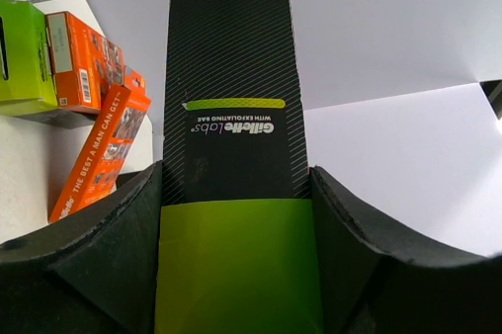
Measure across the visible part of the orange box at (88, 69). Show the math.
Actual span ≈ 10.0 cm
Edges: (82, 22), (94, 112)
Span in pixels = √((94 − 82)² + (112 − 22)²) = 91 px
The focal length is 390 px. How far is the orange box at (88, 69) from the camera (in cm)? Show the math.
Distance from the camera = focal length × actual span ÷ span in pixels = 390 × 10.0 ÷ 91 = 42.9 cm
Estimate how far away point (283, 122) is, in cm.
14.3
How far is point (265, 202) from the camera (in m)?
0.128
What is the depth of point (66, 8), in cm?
58.1
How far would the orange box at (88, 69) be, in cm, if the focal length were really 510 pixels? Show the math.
Distance from the camera = focal length × actual span ÷ span in pixels = 510 × 10.0 ÷ 91 = 56.0 cm
